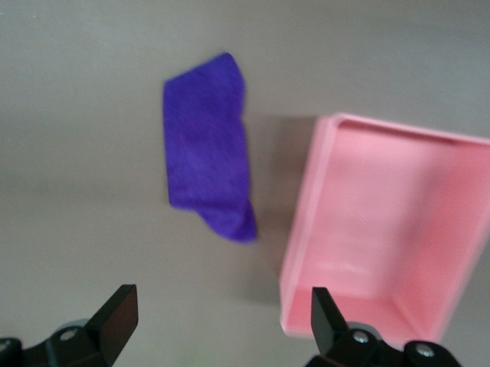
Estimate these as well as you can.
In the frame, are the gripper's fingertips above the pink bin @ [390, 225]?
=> No.
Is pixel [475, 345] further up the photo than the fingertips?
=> No.
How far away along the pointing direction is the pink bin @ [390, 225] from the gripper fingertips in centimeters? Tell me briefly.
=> 32.5 cm more.
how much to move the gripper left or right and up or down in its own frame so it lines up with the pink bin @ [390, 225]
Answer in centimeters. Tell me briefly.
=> You'd move 25.6 cm to the right and 4.8 cm down.
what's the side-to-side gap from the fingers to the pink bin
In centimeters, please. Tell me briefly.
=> Best guess: 25.6 cm to the right.
